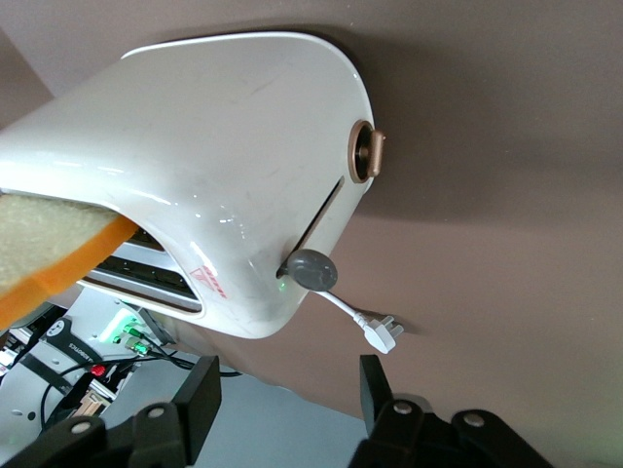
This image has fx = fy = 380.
For this frame, decide whether the end effector is aligned with the grey toaster button at x=310, y=271 to within 2.3 centimeters. Return a boolean. False
Up or down from the gripper's aim in the wrist cam: how far to the copper round dial at x=366, y=154? Up 9.3 centimeters.
Find the left/right offset of the copper round dial at x=366, y=154 relative to the tips of the gripper. Right 4.1 centimeters.
